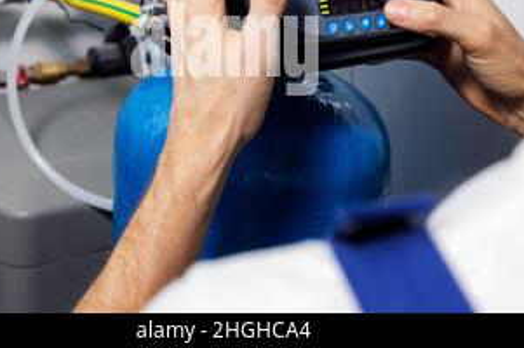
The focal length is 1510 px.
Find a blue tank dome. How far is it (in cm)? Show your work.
Pixel: (270, 167)
Edge pixels: (114, 167), (389, 160)
Apparent size = √((389 − 114)² + (167 − 160)²) = 275 px
Real size ≈ 26.0 cm
Depth = focal length × real size ÷ apparent size = 1510 × 26.0 ÷ 275 = 142.8 cm
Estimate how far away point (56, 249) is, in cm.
166.7
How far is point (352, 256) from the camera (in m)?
0.950
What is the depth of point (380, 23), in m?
1.373
